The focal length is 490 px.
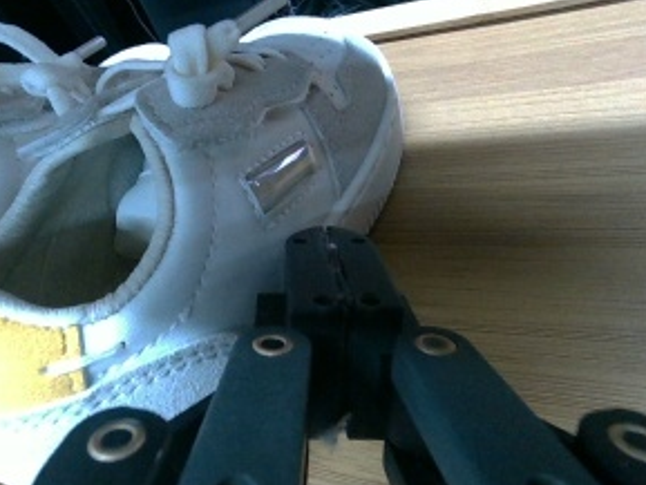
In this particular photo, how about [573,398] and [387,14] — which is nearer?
[573,398]

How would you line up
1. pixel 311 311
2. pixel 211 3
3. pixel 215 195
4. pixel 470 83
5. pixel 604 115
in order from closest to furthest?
1. pixel 311 311
2. pixel 215 195
3. pixel 604 115
4. pixel 470 83
5. pixel 211 3

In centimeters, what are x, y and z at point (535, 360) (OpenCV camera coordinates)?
(4.4, 2.5, 10.5)

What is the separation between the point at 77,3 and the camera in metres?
1.152

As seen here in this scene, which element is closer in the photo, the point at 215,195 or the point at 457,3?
the point at 215,195

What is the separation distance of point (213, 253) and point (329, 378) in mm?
35

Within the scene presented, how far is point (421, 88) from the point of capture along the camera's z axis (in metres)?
0.171

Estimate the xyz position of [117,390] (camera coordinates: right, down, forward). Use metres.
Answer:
(-0.038, 0.027, 0.087)

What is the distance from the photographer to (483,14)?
18.1 centimetres

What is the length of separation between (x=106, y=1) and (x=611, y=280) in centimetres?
146.1

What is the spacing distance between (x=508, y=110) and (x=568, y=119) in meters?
0.017

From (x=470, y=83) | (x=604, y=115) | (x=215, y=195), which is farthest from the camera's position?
(x=470, y=83)

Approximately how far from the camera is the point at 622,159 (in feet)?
0.422

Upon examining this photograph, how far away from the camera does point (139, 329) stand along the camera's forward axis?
0.288 ft

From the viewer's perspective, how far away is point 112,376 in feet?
0.286

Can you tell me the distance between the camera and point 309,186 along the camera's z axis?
109mm

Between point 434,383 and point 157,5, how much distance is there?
1495 millimetres

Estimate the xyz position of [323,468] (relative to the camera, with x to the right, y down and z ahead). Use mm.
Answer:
(0, 44, 96)

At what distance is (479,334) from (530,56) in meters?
0.101

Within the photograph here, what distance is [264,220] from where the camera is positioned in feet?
0.327

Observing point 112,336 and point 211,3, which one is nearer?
point 112,336

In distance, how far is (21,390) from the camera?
0.278 ft
